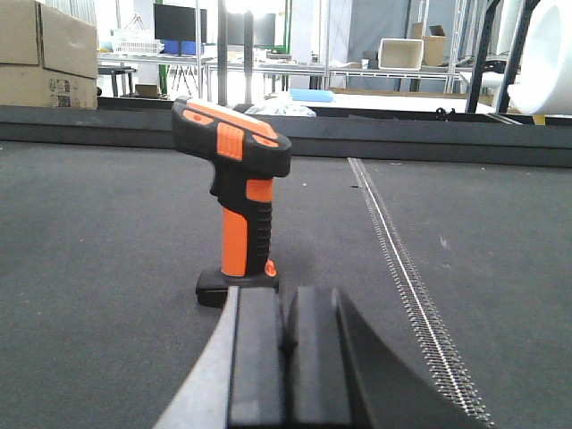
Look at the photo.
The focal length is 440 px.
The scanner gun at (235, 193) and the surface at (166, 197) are 13 in apart.
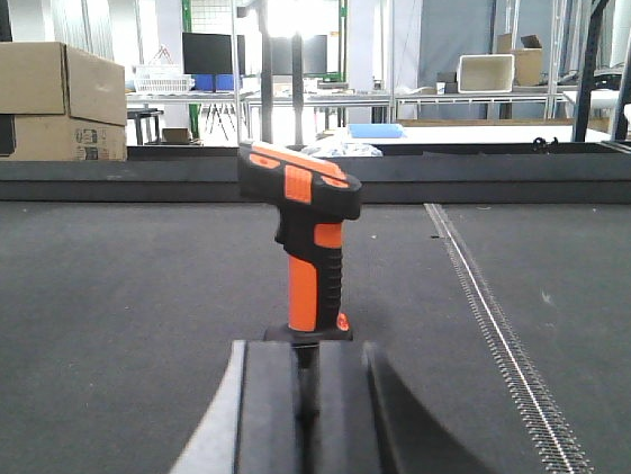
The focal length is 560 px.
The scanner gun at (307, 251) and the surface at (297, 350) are 3 in apart.
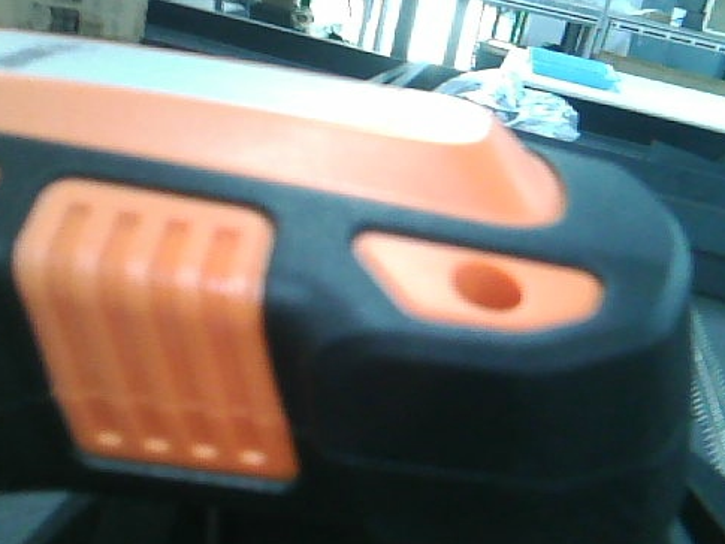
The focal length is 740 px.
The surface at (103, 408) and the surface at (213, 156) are 1 in apart.
